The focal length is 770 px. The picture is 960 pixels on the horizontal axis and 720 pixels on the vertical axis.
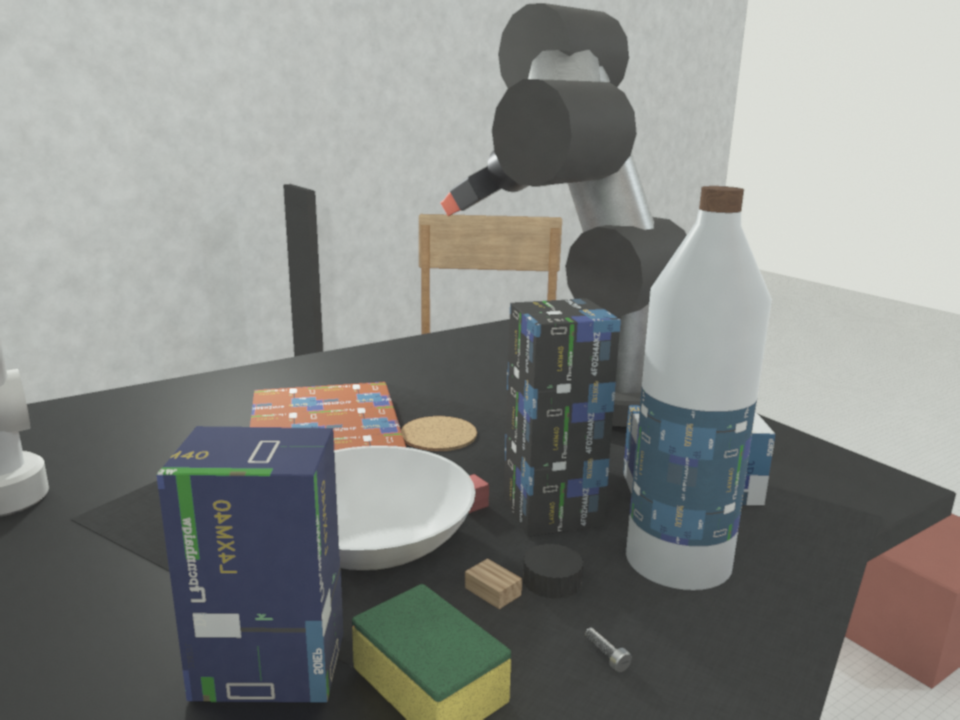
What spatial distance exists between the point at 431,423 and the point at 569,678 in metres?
0.427

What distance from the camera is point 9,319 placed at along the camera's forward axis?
250.0cm

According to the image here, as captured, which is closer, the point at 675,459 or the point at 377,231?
the point at 675,459

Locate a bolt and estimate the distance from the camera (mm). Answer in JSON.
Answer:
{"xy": [615, 655], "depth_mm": 523}

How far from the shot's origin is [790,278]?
212.09 inches

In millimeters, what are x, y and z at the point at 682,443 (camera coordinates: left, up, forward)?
(-152, -63, 580)

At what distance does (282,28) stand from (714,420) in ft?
9.164

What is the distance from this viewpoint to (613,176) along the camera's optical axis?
877 mm

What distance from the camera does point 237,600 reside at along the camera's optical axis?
470 mm

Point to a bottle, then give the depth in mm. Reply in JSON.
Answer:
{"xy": [698, 401], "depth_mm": 565}

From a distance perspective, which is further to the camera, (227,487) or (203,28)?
(203,28)

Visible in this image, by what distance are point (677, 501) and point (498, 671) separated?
7.89 inches

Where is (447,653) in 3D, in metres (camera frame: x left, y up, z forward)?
(0.020, -0.184, 0.482)

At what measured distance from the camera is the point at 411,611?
52.1cm

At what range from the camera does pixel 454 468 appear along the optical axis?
0.708 m

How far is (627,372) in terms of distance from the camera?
0.919 m

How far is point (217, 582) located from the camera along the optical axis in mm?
465

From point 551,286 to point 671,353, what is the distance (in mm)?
1739
